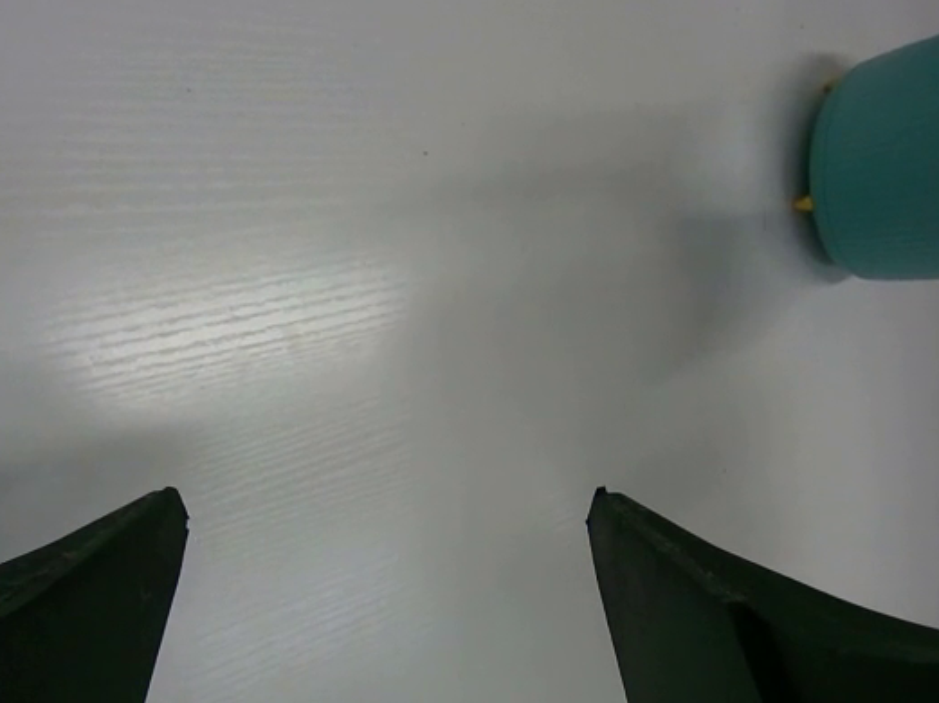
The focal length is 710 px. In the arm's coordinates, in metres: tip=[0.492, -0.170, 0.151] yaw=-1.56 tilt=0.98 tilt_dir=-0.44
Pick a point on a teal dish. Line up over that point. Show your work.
Teal dish: at (903, 155)
Spot straight below the gripper: (198, 461)
Gap right in the image: about 0.381 m
Gap up in the image: about 0.159 m
Image right, in the arm's axes = (cos(yaw), sin(yaw)) = (cos(-1.56), sin(-1.56)) = (0.011, -1.000)
Image up, in the arm's axes = (-sin(yaw), cos(yaw)) = (1.000, 0.011)
Move = gap right * image right + gap up * image up = 0.381 * (0.011, -1.000) + 0.159 * (1.000, 0.011) = (0.163, -0.379) m
Goal = tip + move = (0.492, -0.170) + (0.163, -0.379) = (0.655, -0.549) m
Distance to move = sqrt(0.163^2 + (-0.379)^2) = 0.413 m
Lined up before moving (within 0.02 m)? 0.413 >= 0.02, so no
